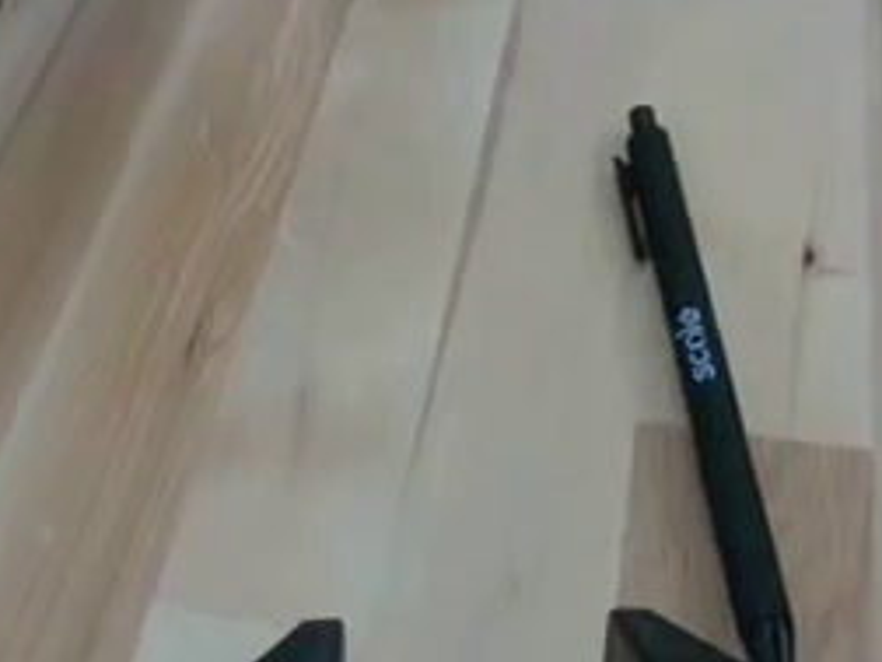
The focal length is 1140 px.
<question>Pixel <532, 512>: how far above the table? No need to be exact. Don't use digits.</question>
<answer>zero millimetres</answer>
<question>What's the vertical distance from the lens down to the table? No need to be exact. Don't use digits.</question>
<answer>two hundred one millimetres</answer>
